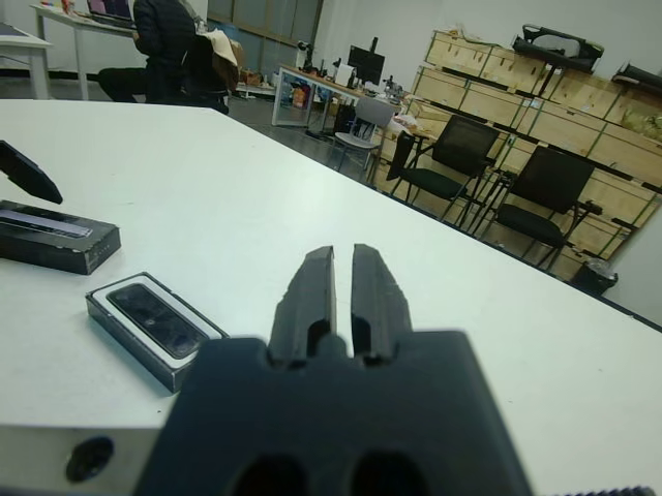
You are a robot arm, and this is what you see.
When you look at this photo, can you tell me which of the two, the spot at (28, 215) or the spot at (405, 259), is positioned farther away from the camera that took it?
The spot at (405, 259)
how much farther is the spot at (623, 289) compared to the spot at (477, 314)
About 71.5 in
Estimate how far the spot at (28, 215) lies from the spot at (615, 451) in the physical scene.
About 23.7 in
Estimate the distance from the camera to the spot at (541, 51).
About 89.8 in
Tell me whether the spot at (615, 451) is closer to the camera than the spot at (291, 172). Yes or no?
Yes
